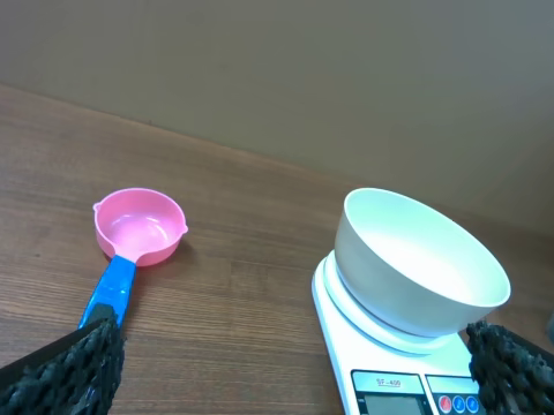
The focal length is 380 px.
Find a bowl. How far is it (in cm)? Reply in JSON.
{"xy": [428, 248], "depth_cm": 41.5}
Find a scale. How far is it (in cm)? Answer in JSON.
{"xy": [403, 376], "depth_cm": 30.4}
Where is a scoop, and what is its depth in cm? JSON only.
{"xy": [141, 228], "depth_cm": 34.8}
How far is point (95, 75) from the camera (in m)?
0.52
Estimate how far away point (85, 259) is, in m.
0.31
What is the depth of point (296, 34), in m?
0.54
